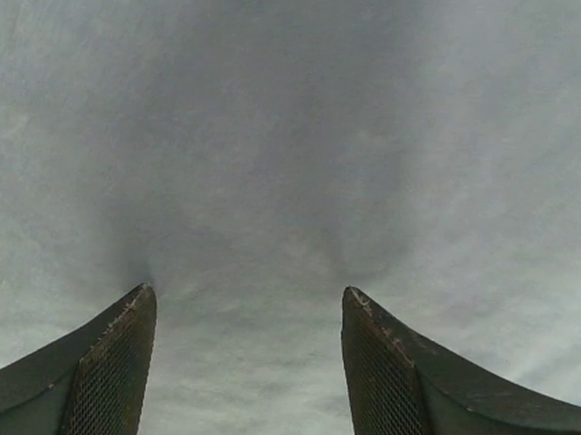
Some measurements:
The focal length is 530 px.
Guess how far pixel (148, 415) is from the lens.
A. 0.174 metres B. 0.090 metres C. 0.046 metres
A. 0.174 metres
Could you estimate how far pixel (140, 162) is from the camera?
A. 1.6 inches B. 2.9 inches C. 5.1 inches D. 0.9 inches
C. 5.1 inches
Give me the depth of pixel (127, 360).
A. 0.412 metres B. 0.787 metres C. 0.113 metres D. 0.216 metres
C. 0.113 metres
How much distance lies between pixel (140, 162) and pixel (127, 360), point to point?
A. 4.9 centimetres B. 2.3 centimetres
A. 4.9 centimetres
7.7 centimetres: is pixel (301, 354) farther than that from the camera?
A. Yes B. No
A. Yes
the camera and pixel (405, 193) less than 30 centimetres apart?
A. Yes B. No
A. Yes
